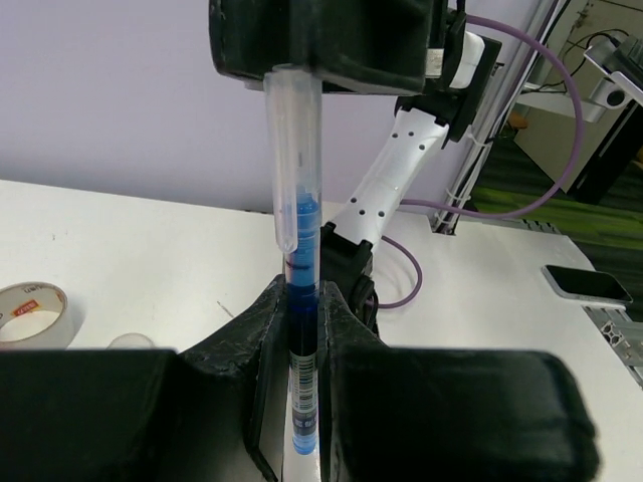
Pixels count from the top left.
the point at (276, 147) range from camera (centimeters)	9.2
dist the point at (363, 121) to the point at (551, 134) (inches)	129.9
